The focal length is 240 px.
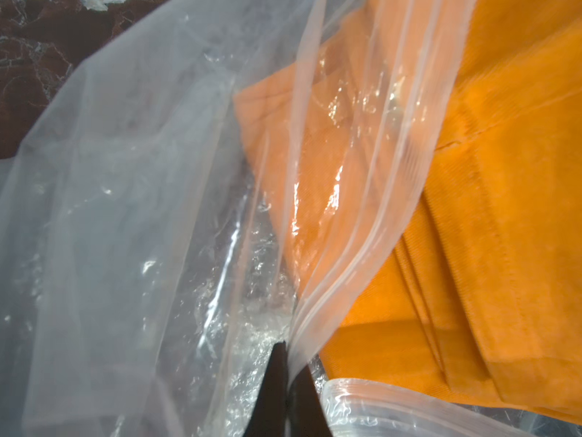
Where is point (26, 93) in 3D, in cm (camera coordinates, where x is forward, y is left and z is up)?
(19.7, 21.8, 9.6)

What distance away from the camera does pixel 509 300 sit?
0.425ft

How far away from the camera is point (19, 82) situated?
0.20 meters

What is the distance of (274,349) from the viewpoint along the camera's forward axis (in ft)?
0.29

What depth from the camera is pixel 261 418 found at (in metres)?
0.06

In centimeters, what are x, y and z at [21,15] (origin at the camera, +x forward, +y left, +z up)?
(20.6, 23.3, 16.4)

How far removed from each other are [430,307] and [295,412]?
0.408ft

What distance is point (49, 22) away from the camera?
0.21 meters

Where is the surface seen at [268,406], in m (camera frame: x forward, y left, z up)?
(0.065, 0.006, -0.047)

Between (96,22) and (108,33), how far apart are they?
0.01m

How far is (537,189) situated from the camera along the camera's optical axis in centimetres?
11.2

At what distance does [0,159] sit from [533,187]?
342 millimetres

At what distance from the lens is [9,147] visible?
18.7 centimetres

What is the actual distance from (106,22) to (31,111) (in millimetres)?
104

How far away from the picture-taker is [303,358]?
83 millimetres

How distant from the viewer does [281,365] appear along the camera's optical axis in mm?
80
